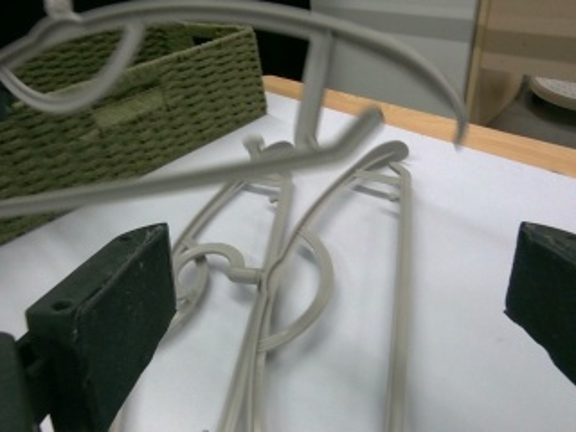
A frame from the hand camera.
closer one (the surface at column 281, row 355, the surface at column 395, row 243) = the surface at column 281, row 355
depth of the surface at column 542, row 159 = 43 centimeters
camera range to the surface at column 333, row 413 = 23 centimeters
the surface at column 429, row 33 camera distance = 136 centimeters
